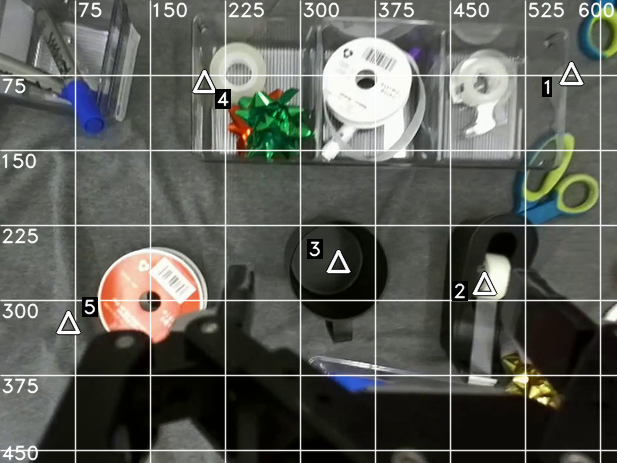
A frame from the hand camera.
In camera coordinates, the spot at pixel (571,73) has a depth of 49.0 cm.
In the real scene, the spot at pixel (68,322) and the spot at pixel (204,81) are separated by 27.3 cm, point to point.
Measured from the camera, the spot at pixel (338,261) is 46.4 cm away.
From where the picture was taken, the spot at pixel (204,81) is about 45.5 cm away.
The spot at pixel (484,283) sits 44.2 cm from the camera.
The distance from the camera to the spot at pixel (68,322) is 46.1 cm.
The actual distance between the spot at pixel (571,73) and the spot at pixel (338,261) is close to 30.6 cm.
